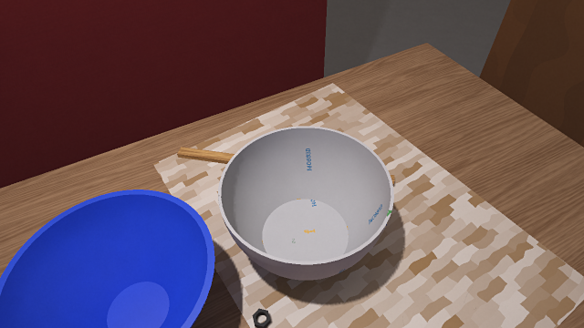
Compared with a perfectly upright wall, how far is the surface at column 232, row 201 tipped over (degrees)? approximately 15 degrees
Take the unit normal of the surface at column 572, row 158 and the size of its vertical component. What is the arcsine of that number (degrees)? approximately 90 degrees
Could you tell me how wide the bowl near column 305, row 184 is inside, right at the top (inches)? approximately 5.2 inches
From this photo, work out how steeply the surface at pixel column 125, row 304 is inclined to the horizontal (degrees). approximately 0 degrees
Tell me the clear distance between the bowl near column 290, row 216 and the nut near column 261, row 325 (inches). approximately 1.1 inches
